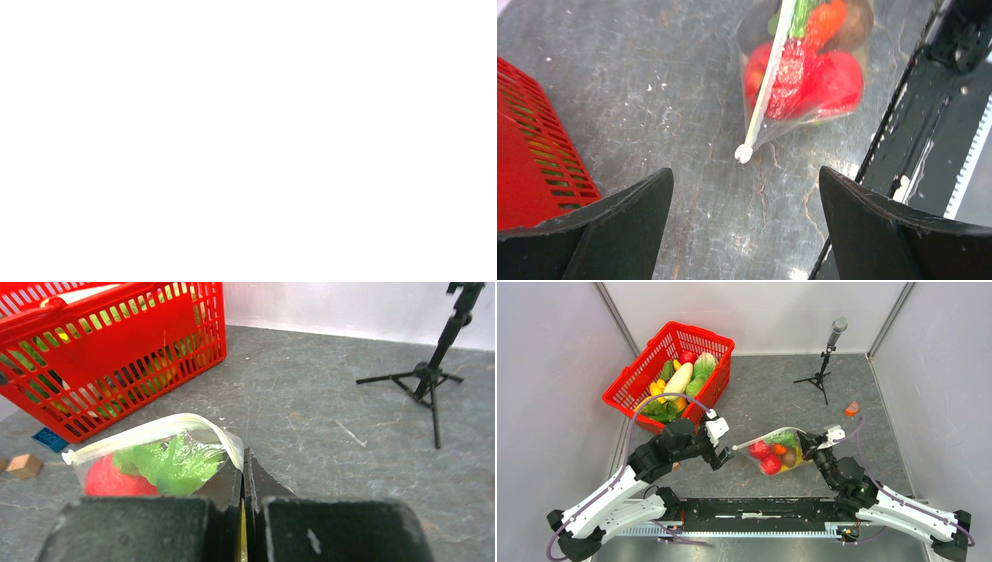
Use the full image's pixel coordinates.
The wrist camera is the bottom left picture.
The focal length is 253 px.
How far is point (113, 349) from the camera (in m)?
0.421
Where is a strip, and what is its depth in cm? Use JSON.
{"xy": [157, 428], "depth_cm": 18.5}
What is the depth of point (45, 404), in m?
0.398
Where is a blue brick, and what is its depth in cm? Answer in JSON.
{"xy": [49, 439], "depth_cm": 47.9}
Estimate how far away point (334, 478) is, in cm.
37.2
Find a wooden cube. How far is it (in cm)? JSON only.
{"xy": [24, 466], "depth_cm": 42.9}
